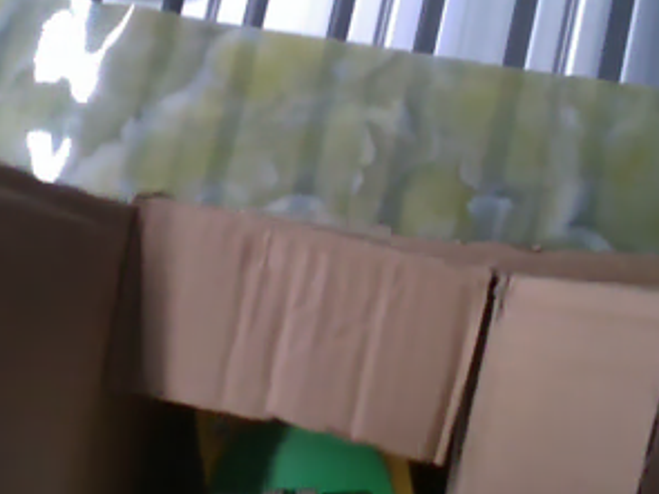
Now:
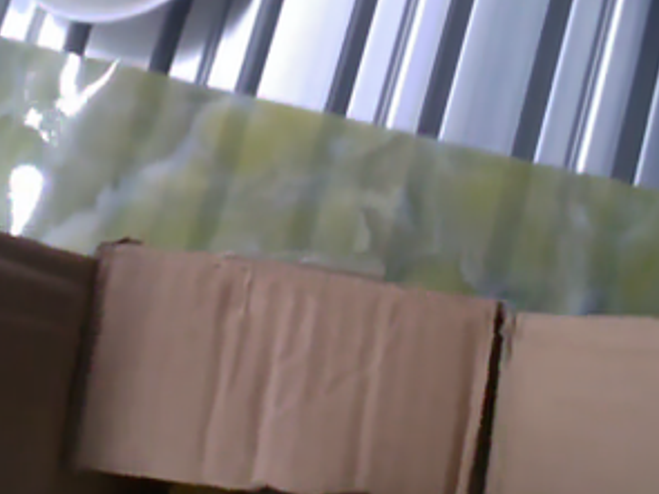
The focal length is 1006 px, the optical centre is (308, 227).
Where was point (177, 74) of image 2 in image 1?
[189, 12]
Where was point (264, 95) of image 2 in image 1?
[270, 25]
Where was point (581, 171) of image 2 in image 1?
[570, 71]
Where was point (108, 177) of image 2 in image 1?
[130, 110]
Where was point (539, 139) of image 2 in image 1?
[528, 47]
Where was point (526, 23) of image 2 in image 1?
out of view
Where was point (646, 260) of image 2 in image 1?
[634, 152]
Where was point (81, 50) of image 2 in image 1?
out of view
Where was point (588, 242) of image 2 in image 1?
[578, 139]
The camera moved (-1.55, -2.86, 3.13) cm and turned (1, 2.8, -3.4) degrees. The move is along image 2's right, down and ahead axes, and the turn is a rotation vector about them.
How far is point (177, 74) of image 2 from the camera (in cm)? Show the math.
Same point in image 1: (189, 12)
Lens distortion: small
With the camera's turn undone = (189, 12) rotated by (-1, -2.8, 3.4) degrees = (152, 21)
Parallax in y = 21 - 74 = -53 px
Pixels from centre = 21 - 227 = -206 px
Depth = (focal length * move down - pixels from centre * move ahead) / parallax = (1006 * (-2.86) - (-206) * 3.13) / (-53) = (-2877.16 - (-644.78)) / (-53) = -2232.38 / (-53) = 42.1 cm
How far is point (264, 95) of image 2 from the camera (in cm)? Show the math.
Same point in image 1: (270, 25)
Lens distortion: small
With the camera's turn undone = (270, 25) rotated by (-1, -2.8, 3.4) degrees = (232, 39)
Parallax in y = 39 - 95 = -56 px
Pixels from centre = 39 - 227 = -188 px
Depth = (focal length * move down - pixels from centre * move ahead) / parallax = (1006 * (-2.86) - (-188) * 3.13) / (-56) = (-2877.16 - (-588.44)) / (-56) = -2288.72 / (-56) = 40.9 cm
